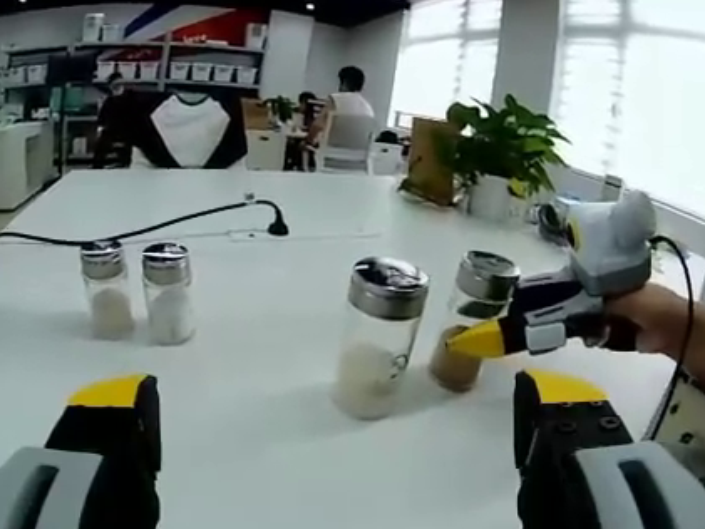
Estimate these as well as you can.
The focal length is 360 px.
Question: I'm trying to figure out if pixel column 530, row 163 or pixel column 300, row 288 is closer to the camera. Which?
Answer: pixel column 300, row 288

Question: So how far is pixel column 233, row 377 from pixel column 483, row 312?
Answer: about 21.5 cm

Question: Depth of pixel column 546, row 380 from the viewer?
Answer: about 9.0 cm

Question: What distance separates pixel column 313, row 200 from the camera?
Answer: about 85.8 cm

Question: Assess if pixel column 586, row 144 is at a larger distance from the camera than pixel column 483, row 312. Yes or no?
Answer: yes

